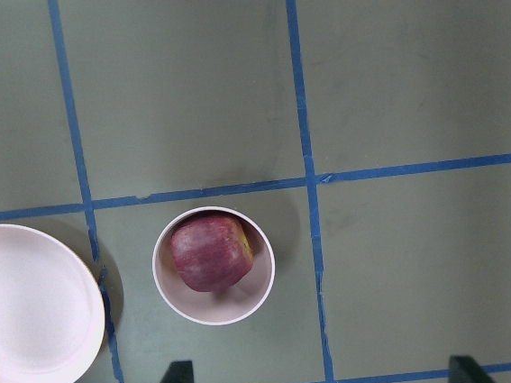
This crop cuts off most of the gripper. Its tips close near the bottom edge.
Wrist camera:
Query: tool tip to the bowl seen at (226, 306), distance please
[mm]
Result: 288 mm.
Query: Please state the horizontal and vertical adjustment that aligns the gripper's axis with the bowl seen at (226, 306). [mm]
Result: 78 mm left / 64 mm down.
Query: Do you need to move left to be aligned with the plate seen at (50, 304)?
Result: Yes.
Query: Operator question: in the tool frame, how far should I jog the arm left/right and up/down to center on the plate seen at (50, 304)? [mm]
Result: 278 mm left / 70 mm down.
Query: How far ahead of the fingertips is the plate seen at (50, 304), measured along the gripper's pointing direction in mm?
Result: 295 mm.
